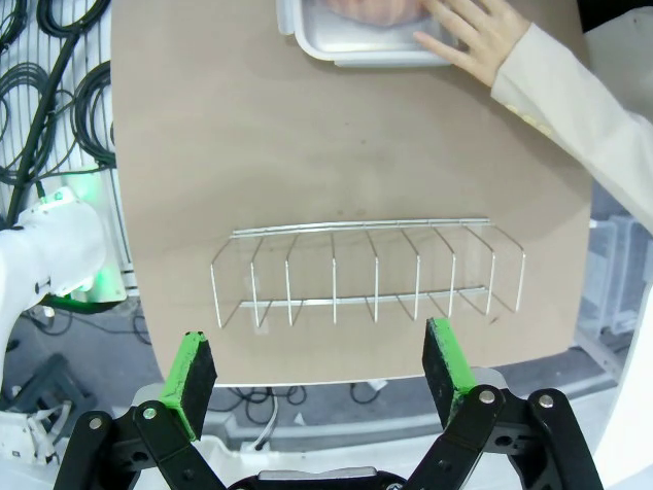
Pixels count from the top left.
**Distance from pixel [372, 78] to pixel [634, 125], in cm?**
Around 28.4 centimetres, point to point.

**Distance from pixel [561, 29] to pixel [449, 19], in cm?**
Around 20.1 centimetres, point to point.

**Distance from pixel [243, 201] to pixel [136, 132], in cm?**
Around 16.4 centimetres, point to point.

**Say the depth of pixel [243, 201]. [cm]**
I'd say 42.2 centimetres.

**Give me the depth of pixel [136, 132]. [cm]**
The camera is 40.3 centimetres from pixel [136, 132].

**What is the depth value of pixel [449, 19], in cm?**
Around 30.1 centimetres.

